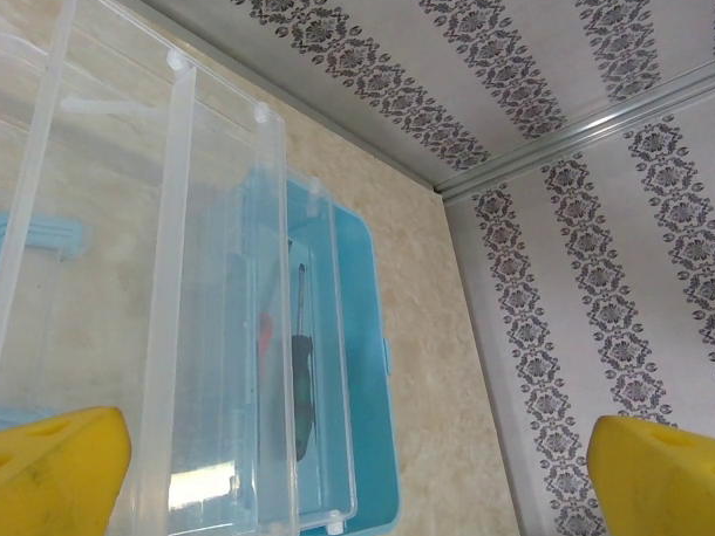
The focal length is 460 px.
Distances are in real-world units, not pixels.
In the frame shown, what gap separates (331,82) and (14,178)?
1.290 feet

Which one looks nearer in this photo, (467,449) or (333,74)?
(333,74)

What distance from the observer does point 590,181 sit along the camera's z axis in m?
0.759

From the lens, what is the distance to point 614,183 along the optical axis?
73.7 cm

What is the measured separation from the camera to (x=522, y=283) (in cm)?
80.2

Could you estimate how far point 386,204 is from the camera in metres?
0.660

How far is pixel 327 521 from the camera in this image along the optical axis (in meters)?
0.259

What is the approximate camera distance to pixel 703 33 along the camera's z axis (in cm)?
60.2

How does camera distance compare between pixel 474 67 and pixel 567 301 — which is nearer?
pixel 474 67

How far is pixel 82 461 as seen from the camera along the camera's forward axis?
80 millimetres

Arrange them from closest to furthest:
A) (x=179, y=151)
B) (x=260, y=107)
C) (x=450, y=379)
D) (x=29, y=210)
(x=29, y=210)
(x=179, y=151)
(x=260, y=107)
(x=450, y=379)

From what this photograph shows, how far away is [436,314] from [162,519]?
554mm

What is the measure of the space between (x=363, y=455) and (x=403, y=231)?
0.369 metres

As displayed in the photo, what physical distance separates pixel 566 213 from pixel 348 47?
1.538ft

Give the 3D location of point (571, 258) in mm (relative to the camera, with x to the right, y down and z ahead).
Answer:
(354, -16, 761)

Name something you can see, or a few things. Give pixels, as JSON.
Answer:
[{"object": "lid", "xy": [212, 287]}]

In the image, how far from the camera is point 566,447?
2.363ft

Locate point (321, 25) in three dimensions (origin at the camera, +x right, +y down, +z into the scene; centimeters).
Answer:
(-3.8, -26.1, 49.1)
